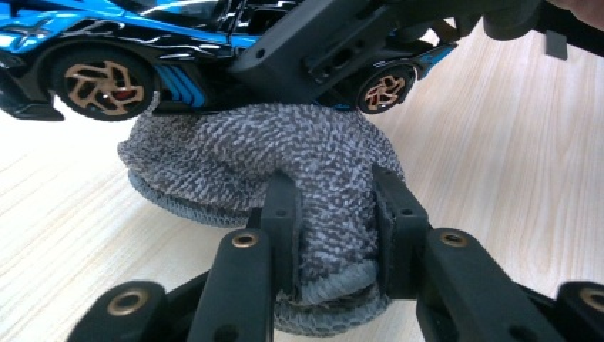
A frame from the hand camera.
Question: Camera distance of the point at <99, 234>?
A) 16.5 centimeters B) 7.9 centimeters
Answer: A) 16.5 centimeters

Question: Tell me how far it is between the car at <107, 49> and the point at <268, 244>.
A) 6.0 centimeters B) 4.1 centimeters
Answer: A) 6.0 centimeters

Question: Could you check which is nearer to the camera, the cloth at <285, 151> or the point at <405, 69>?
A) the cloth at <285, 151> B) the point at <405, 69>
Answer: A) the cloth at <285, 151>

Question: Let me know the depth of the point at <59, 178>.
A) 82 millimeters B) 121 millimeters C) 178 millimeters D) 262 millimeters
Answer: C) 178 millimeters

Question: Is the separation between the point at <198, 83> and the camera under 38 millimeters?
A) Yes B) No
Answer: B) No

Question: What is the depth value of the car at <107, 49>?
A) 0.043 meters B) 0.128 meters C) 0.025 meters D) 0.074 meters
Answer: D) 0.074 meters

